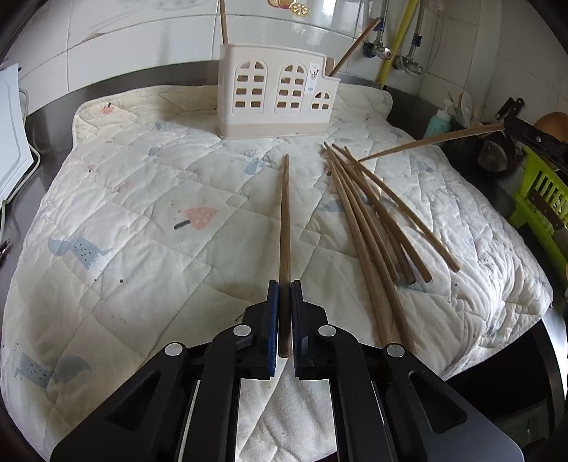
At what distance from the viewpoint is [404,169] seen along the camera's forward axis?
1.042 feet

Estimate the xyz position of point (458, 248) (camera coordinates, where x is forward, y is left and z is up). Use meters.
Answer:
(0.200, -0.204, -0.021)

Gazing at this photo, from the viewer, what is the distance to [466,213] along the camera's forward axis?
262 mm

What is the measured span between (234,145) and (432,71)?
0.720m

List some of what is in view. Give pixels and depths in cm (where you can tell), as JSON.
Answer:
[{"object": "single chopstick", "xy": [285, 214], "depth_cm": 18.4}, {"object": "quilted mat", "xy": [140, 214], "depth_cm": 17.2}, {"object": "cream utensil holder", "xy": [277, 95], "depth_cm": 27.8}, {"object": "green rack", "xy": [522, 204]}]

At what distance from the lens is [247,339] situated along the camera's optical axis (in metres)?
0.071

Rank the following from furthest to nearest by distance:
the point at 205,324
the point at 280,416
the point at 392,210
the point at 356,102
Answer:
1. the point at 356,102
2. the point at 392,210
3. the point at 205,324
4. the point at 280,416

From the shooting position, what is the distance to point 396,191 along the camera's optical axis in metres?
0.262

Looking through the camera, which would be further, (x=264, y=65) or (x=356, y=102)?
(x=356, y=102)

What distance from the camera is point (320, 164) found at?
0.907 ft

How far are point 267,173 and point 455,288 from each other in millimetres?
231

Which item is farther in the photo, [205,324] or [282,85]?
[282,85]

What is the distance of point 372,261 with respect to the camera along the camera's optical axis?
0.173 metres

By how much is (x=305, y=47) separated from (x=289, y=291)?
52.0 cm

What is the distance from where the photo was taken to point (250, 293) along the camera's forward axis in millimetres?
140

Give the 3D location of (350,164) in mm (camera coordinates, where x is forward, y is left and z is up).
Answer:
(286, -91, 92)

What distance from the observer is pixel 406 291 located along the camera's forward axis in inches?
6.08

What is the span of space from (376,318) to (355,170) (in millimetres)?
194
